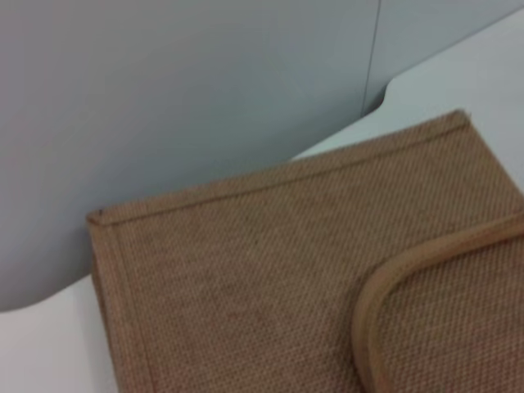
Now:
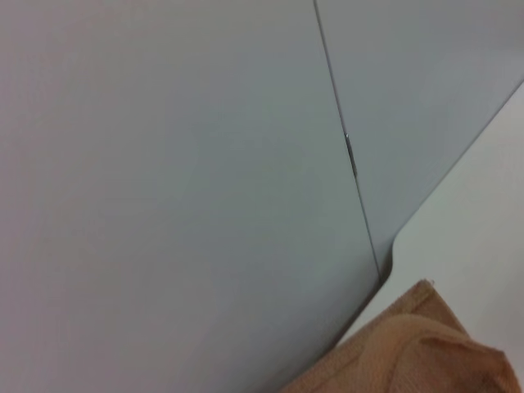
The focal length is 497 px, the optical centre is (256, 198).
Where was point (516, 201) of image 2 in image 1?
out of view
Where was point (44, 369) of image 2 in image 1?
out of view
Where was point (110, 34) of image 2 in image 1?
out of view
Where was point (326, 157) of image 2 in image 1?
out of view
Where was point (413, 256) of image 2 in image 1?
[410, 97]
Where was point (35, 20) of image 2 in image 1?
out of view
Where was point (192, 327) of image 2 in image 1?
[158, 13]
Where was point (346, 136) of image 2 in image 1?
out of view
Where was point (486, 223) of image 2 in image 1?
[495, 85]
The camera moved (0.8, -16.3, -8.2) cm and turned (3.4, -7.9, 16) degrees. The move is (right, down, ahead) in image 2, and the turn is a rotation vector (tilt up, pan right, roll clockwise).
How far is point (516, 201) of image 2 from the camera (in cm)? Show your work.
Same point in image 1: out of view, so can't triangulate
Depth ≈ 51.1 cm
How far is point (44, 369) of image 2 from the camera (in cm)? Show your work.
Same point in image 1: out of view, so can't triangulate
Depth ≈ 28.8 cm
